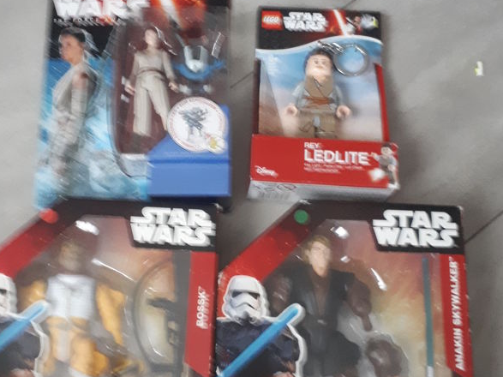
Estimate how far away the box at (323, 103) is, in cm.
48.1
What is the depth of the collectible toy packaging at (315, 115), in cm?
48.1
